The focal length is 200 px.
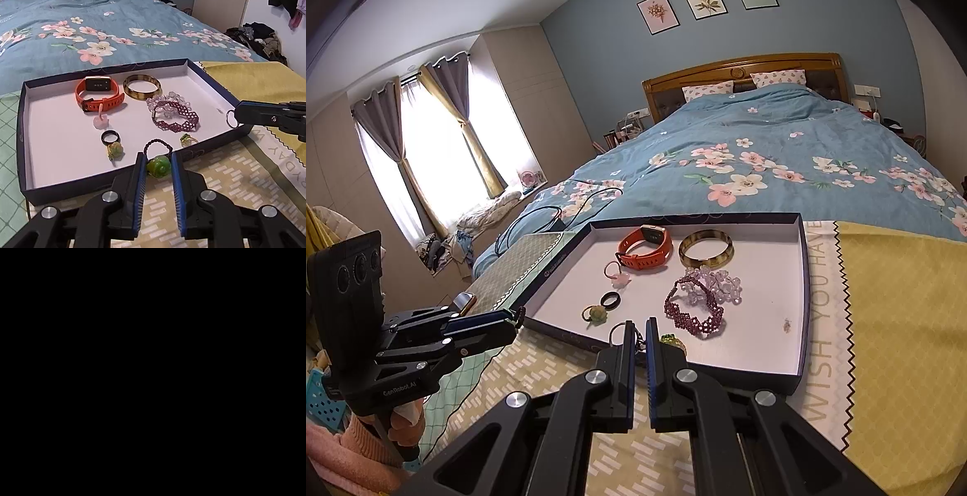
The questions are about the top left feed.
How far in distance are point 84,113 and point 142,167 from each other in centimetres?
18.5

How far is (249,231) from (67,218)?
0.08 m

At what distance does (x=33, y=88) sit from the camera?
0.27 metres

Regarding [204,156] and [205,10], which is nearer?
[204,156]

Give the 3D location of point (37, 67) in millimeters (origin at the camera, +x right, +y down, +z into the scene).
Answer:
(-297, -137, 437)

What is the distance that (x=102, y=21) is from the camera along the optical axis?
860mm

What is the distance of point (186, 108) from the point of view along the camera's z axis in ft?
0.93

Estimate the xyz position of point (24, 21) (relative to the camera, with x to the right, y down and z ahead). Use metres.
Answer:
(-0.580, -0.440, 0.672)

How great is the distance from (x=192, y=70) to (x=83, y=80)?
0.661 feet

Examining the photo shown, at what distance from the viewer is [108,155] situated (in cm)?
22.3

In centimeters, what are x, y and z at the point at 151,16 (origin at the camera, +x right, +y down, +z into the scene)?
(-1.2, -61.3, 103.8)

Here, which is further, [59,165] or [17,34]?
[17,34]

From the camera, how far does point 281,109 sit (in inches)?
5.84

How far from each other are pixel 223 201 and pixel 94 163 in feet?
0.55

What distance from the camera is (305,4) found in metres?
0.98

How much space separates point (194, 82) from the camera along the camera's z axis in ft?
1.20

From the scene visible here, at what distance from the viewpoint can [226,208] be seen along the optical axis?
7.2 cm

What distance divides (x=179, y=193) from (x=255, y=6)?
7.025 feet

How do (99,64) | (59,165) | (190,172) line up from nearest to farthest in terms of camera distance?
1. (190,172)
2. (59,165)
3. (99,64)

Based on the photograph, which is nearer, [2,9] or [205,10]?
[2,9]

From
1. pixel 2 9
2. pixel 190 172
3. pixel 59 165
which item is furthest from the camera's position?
pixel 2 9

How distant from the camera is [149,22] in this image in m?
0.97

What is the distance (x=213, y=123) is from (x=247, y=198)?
0.409ft
